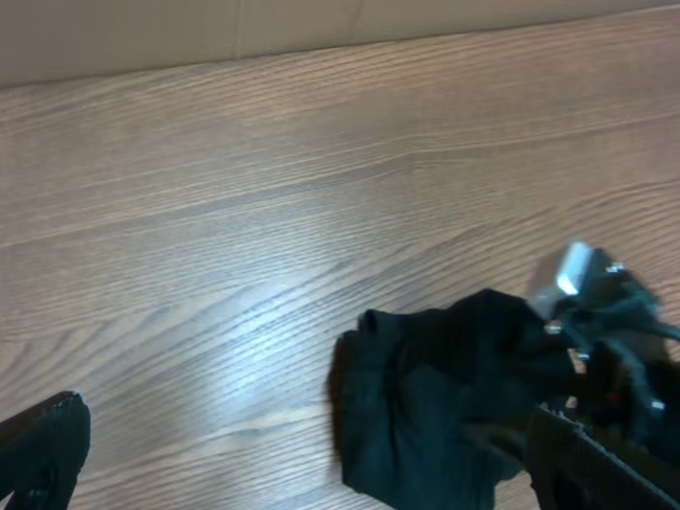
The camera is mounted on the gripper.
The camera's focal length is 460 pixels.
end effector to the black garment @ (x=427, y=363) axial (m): 0.262
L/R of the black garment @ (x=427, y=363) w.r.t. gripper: right
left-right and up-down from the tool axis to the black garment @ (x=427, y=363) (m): 0.106 to the right, 0.200 down
